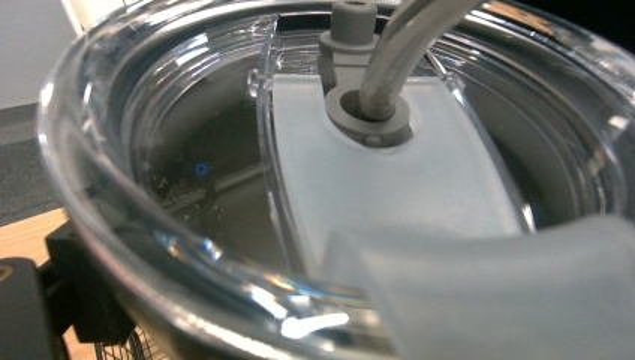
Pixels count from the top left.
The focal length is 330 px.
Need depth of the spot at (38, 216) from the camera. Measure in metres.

0.34 m.

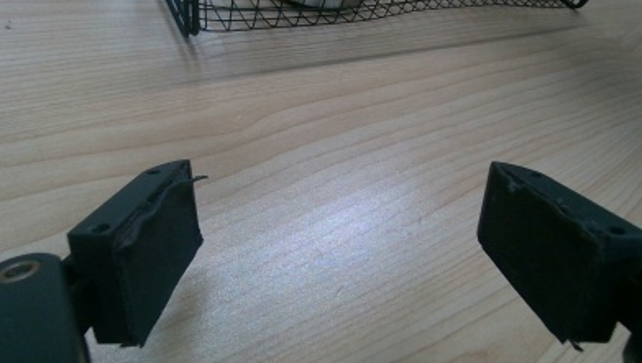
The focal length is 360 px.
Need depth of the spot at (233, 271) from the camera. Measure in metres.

0.13 m.

